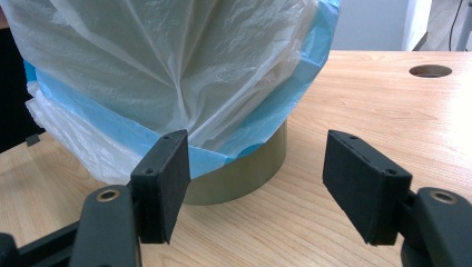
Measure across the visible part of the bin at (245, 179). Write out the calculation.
Actual size ≈ 11.3 cm
Edge pixels: (192, 204), (286, 145)
Apparent size = √((286 − 192)² + (204 − 145)²) = 111 px
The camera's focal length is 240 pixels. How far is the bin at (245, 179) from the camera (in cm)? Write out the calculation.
Distance from the camera = focal length × actual size / apparent size = 240 × 11.3 / 111 = 24.4 cm
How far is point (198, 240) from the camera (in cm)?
20.4
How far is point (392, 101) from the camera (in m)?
0.314
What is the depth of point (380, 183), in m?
0.070
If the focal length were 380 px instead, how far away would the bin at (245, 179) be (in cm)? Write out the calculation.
Distance from the camera = focal length × actual size / apparent size = 380 × 11.3 / 111 = 38.7 cm
